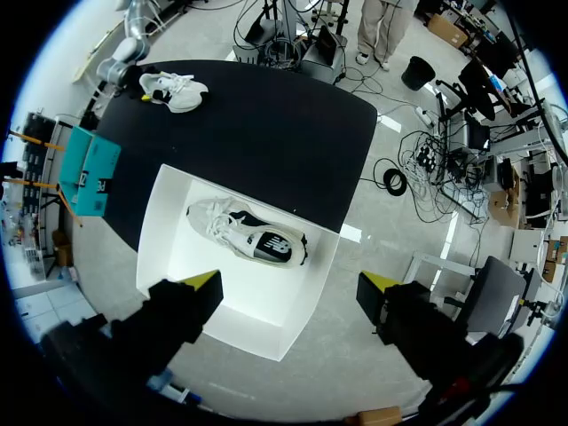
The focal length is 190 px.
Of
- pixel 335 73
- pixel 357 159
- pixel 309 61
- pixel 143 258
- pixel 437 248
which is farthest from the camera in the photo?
pixel 437 248

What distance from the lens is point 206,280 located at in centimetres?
8.8

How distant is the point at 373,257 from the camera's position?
1183mm

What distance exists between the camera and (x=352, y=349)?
1167 mm

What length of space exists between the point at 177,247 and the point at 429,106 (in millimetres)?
2091

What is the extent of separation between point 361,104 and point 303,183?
0.296m

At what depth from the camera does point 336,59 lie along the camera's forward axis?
0.898 metres

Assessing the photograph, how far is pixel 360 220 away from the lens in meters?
1.194

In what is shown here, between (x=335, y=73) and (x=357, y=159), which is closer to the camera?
(x=357, y=159)

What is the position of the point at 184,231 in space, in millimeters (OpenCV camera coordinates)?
(-279, 59, 450)

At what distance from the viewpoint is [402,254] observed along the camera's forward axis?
3.852 feet

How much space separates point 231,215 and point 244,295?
218 mm

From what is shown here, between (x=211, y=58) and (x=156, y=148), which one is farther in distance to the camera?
(x=211, y=58)

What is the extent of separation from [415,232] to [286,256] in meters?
1.243

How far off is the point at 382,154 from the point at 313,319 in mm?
1290

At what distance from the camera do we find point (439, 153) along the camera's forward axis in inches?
44.70

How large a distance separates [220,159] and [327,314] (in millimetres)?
1245

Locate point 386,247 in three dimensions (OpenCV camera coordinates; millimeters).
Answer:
(704, 268, 1181)

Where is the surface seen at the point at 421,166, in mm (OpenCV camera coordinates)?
(1043, -336, 1163)

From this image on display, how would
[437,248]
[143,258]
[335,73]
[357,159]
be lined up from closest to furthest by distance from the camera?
[143,258], [357,159], [335,73], [437,248]

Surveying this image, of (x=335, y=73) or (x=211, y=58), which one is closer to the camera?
(x=335, y=73)

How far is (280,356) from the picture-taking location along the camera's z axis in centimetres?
30.7

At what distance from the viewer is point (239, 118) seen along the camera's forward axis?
45.6 centimetres
